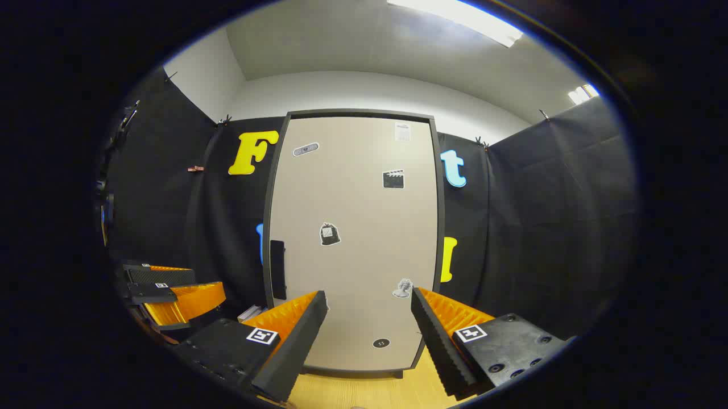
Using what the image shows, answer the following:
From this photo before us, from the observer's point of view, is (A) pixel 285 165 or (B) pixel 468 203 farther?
(B) pixel 468 203

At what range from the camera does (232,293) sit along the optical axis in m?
0.673

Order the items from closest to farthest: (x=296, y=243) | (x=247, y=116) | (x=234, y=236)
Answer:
1. (x=296, y=243)
2. (x=234, y=236)
3. (x=247, y=116)

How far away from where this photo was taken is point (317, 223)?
13.27 inches

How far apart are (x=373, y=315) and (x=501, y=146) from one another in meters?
1.265

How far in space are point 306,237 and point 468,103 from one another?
1.965m

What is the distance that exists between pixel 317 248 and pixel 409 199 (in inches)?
8.11

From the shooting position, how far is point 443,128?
107.0 centimetres

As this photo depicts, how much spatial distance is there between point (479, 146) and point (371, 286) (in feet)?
4.182

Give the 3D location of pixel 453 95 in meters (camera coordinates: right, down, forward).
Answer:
(0.857, -1.248, 1.292)

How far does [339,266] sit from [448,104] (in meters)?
1.704

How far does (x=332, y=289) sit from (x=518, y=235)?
3.288 feet

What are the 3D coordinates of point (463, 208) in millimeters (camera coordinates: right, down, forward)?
(579, -4, 968)

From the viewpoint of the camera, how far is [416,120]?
0.378 m

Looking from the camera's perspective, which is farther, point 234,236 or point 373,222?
point 234,236

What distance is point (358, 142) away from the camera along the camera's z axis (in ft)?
1.192

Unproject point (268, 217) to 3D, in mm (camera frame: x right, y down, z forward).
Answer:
(-206, 22, 346)

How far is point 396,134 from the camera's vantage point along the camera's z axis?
0.368 meters

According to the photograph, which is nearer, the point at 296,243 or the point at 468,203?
the point at 296,243

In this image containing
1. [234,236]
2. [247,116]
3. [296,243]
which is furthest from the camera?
[247,116]

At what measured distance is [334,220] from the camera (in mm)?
337

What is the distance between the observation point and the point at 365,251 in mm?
328

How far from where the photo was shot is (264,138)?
0.829 m
